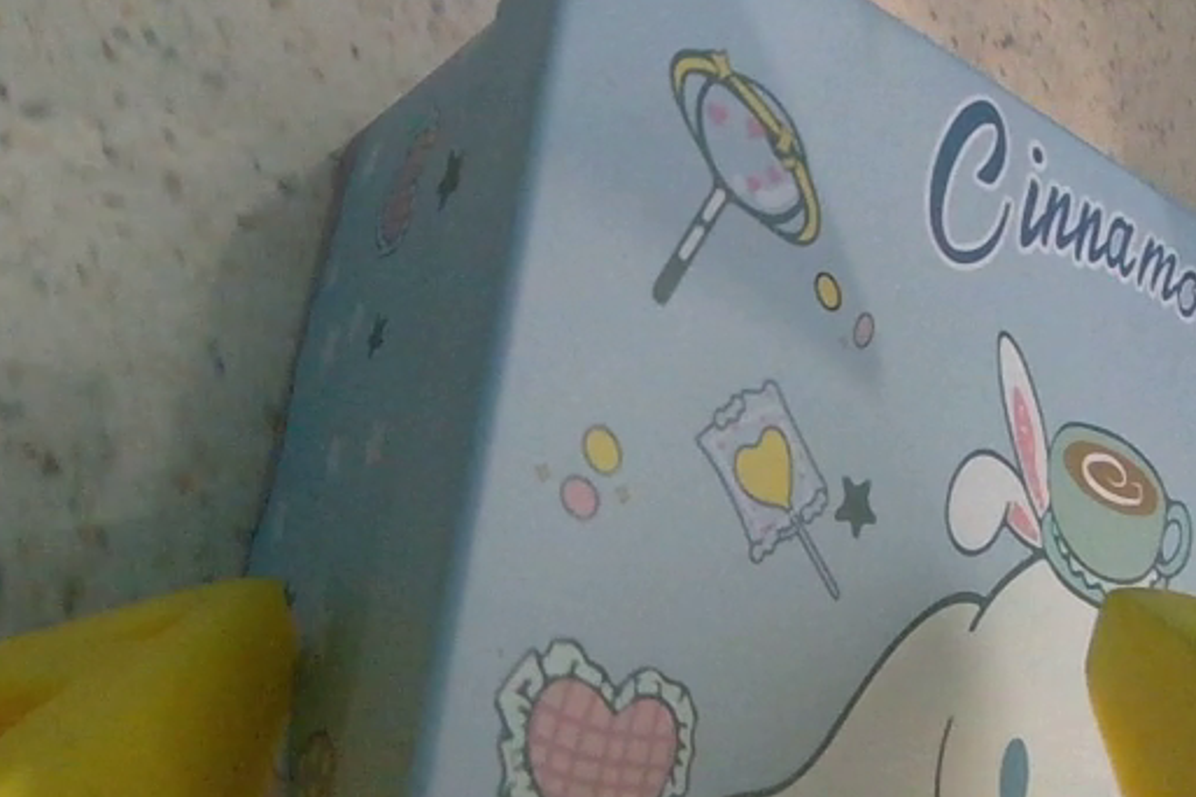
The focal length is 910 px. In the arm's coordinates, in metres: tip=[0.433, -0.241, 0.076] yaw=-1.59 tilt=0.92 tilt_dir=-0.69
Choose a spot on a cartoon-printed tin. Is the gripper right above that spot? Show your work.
Cartoon-printed tin: at (758, 388)
Going straight down, the gripper lands at: (690, 632)
Error right in the image ≈ -0.003 m
Error up in the image ≈ 0.023 m
Image right, in the arm's axes = (cos(yaw), sin(yaw)) = (cos(-1.59), sin(-1.59)) = (-0.019, -1.000)
Image up, in the arm's axes = (-sin(yaw), cos(yaw)) = (1.000, -0.019)
Move = error right × image right + error up × image up = -0.003 × (-0.019, -1.000) + 0.023 × (1.000, -0.019) = (0.023, 0.003) m
New position = tip + move = (0.433, -0.241) + (0.023, 0.003) = (0.456, -0.238) m
Length of the move = √(0.023² + 0.003²) = 0.023 m
Lined up (within 0.02 m)? 0.023 ≥ 0.02, so no
